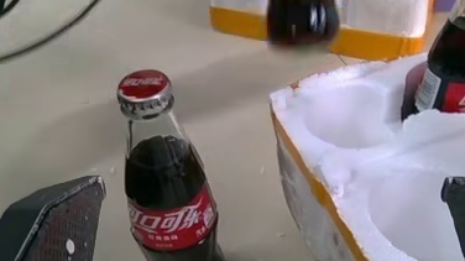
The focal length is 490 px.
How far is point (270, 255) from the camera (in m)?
0.350
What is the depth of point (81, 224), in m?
0.086
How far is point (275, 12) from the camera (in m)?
0.294
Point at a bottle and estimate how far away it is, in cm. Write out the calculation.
Position in the image: (173, 213)
Opposite edges: (126, 196), (207, 184)
Size in pixels = √((207 - 126)² + (196 - 184)²) = 82 px
Physical size ≈ 4.8 cm
Depth = focal length · physical size / size in pixels = 490 · 4.8 / 82 = 28.7 cm
